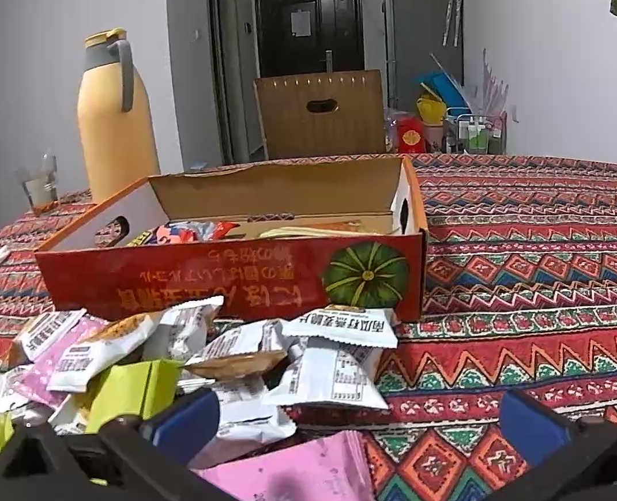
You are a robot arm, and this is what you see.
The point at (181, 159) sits 114in from the camera.
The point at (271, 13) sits 173in from the camera.
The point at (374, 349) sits 10in from the camera.
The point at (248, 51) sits 171in from the camera.
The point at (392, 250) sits 11in from the camera.
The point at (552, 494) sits 2in from the camera.
